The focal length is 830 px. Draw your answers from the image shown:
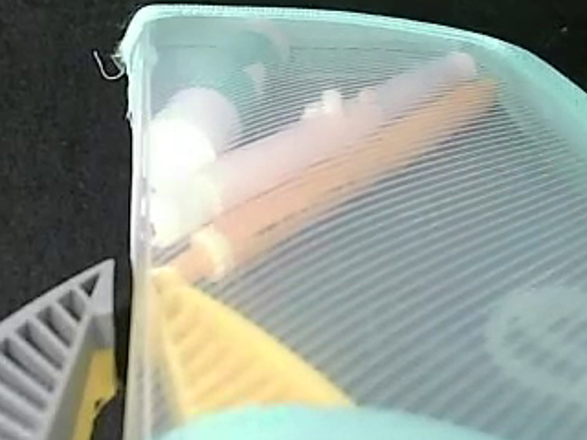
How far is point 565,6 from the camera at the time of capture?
25.0cm

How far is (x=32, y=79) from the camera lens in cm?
22.9

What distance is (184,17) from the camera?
226 millimetres

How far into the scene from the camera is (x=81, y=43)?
0.750 feet

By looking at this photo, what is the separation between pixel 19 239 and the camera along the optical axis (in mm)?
240

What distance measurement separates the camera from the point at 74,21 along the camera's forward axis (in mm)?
227

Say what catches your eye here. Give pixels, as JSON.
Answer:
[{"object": "pouch", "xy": [389, 275]}]

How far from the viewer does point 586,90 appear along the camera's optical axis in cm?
25.8

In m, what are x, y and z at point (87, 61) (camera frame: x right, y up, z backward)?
(-0.058, 0.045, -0.230)

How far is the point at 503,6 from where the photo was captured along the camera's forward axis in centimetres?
24.7

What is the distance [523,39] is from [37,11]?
0.139m

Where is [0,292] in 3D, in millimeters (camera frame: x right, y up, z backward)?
(-87, -22, -243)
